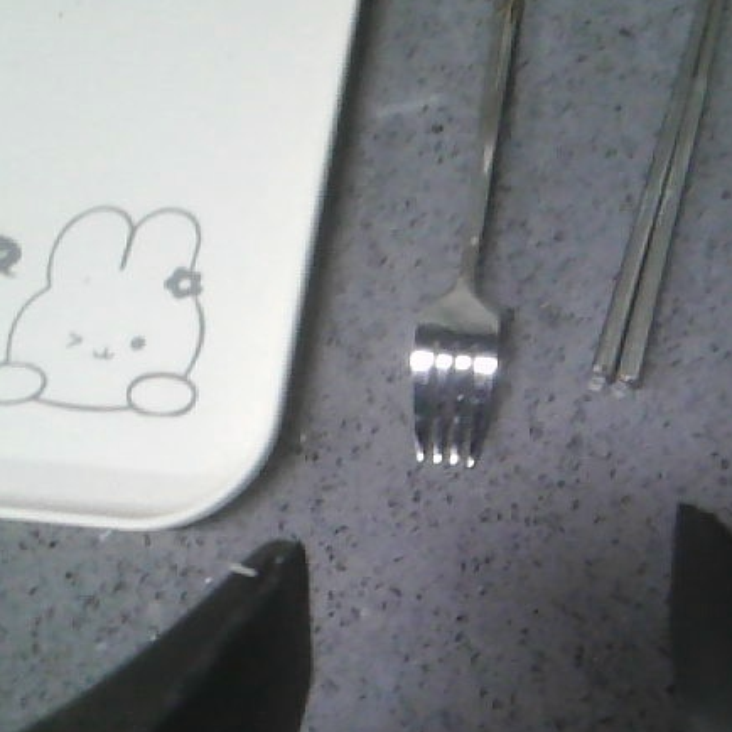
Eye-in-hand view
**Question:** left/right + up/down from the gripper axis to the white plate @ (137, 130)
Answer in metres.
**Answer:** 0.120 metres to the left, 0.047 metres up

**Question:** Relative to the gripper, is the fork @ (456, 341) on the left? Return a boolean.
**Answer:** true

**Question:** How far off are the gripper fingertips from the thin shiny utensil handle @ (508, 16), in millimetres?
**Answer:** 235 millimetres

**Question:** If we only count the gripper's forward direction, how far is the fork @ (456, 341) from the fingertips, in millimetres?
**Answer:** 133 millimetres

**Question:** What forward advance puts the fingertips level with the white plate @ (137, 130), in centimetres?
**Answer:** 19.4 centimetres

